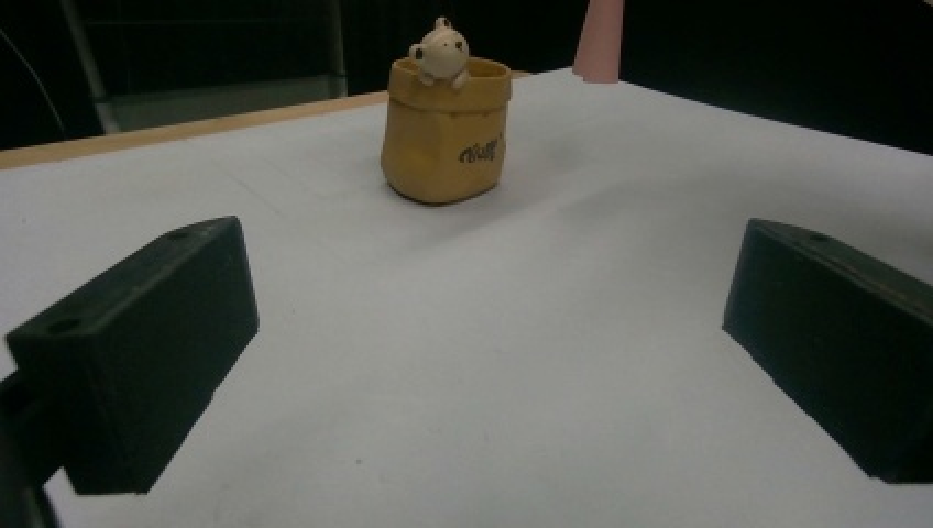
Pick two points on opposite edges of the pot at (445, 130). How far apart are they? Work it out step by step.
Actual size ~ 7.6 cm
Edges: (386, 125), (504, 135)
Size in pixels = sqrt((504 - 386)**2 + (135 - 125)**2) = 118 px
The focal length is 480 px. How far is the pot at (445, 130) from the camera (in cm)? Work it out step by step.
Distance from the camera = focal length * actual size / size in pixels = 480 * 7.6 / 118 = 30.9 cm
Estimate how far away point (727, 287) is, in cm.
25.5
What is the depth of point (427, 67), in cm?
26.1
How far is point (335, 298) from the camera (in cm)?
22.5
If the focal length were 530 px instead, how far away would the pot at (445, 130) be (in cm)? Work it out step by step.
Distance from the camera = focal length * actual size / size in pixels = 530 * 7.6 / 118 = 34.1 cm
